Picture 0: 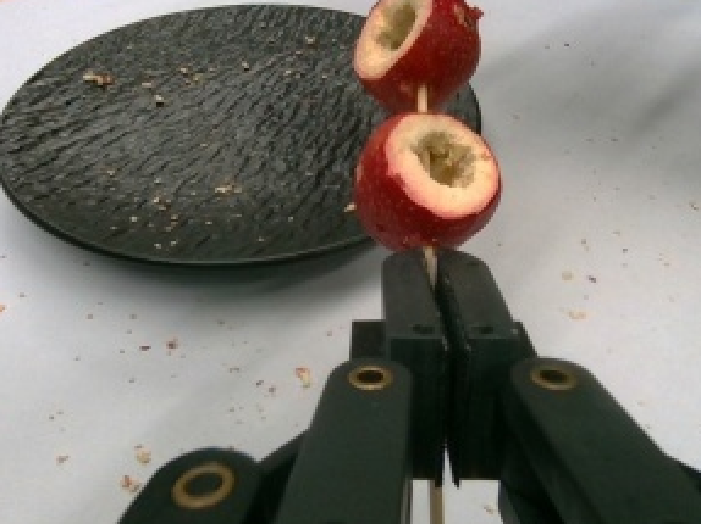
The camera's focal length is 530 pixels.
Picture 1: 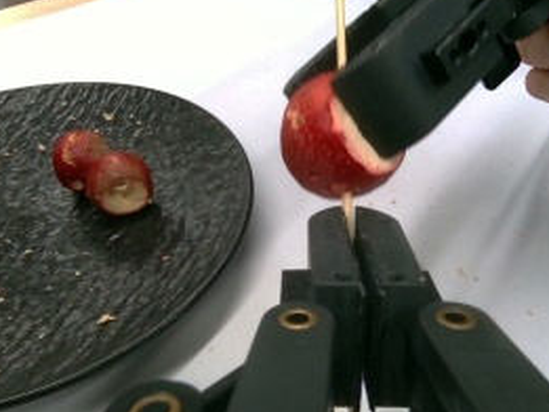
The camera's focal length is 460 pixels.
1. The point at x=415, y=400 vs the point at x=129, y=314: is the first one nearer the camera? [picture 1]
yes
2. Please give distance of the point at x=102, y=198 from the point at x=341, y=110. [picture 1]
14.9 cm
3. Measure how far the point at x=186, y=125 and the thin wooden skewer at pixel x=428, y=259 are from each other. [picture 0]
18.9 cm
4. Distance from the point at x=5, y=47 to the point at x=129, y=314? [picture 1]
30.7 cm
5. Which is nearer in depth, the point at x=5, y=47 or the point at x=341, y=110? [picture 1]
the point at x=341, y=110
